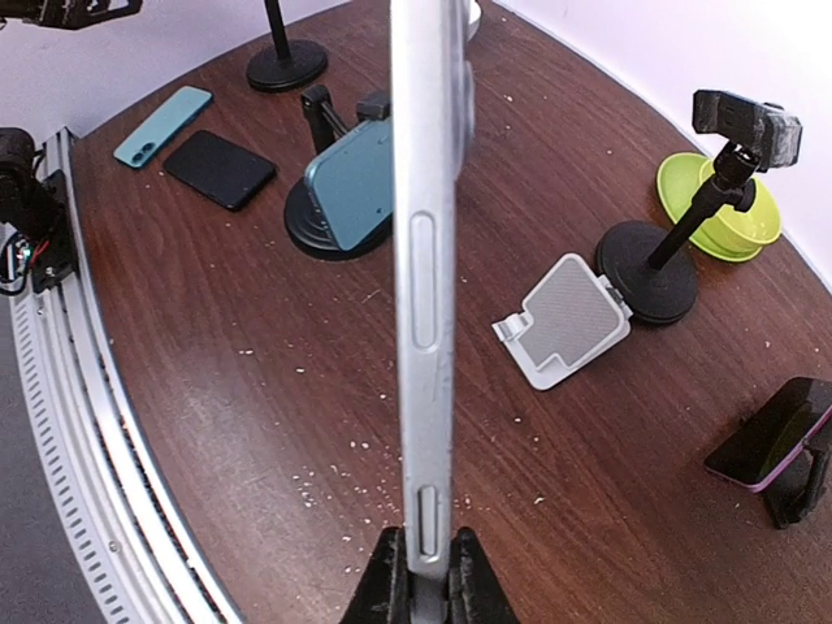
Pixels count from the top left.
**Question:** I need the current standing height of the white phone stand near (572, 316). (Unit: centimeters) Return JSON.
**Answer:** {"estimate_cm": 9.8}

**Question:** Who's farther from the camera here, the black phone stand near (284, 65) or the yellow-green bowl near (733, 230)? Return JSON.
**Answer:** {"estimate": "black phone stand"}

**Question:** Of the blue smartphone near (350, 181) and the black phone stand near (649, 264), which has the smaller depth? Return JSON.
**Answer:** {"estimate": "blue smartphone"}

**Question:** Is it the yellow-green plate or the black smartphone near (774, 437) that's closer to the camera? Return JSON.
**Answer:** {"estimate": "black smartphone"}

